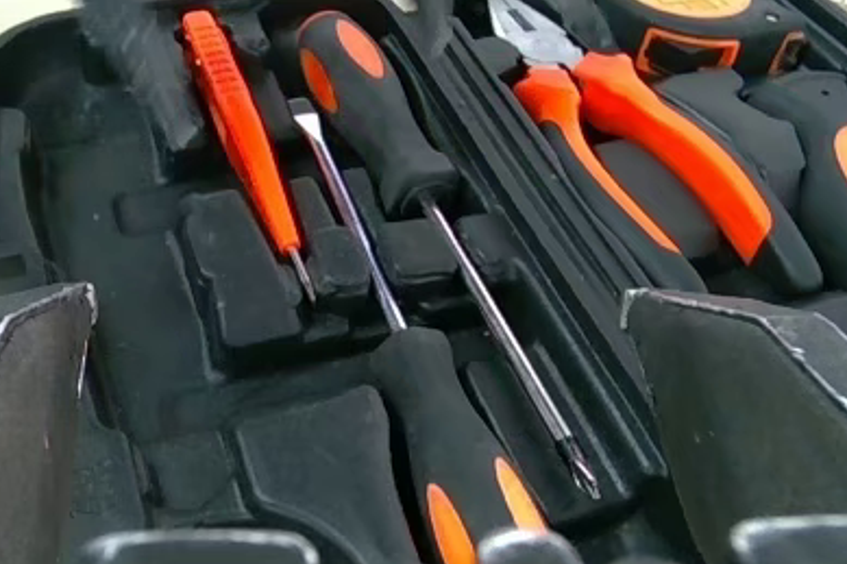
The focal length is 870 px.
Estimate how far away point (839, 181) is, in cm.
24.6
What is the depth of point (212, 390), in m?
0.21
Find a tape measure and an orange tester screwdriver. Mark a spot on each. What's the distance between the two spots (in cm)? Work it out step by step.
Tape measure: pixel (678, 9), depth ~ 29.5 cm
Orange tester screwdriver: pixel (223, 90), depth ~ 25.6 cm
Gap in the image plane ~ 15.6 cm
Depth gap = 29.5 - 25.6 = 3.9 cm
Straight-line distance = sqrt(gap in the image plane**2 + depth gap**2) = sqrt(15.6**2 + 3.9**2) = 16.1 cm
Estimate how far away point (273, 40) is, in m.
0.30
